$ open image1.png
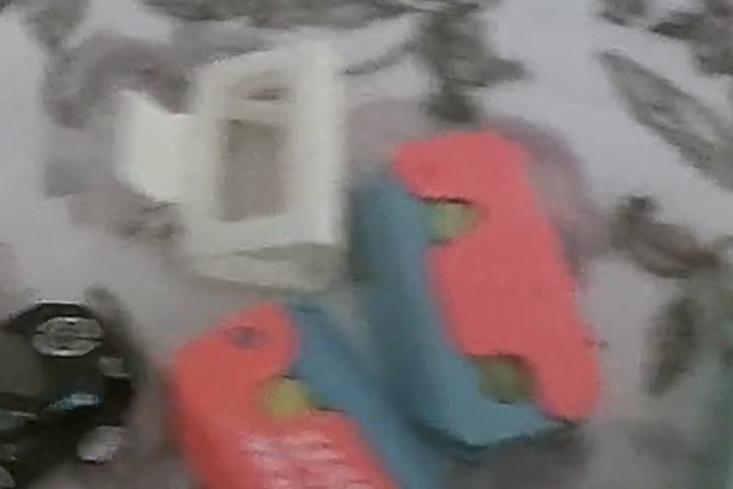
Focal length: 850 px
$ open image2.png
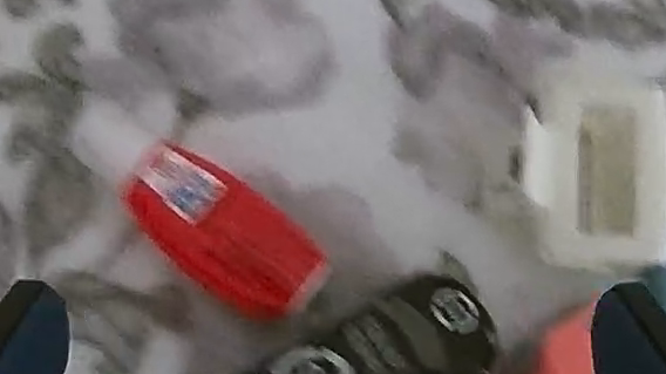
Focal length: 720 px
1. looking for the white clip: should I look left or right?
right
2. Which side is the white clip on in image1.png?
left
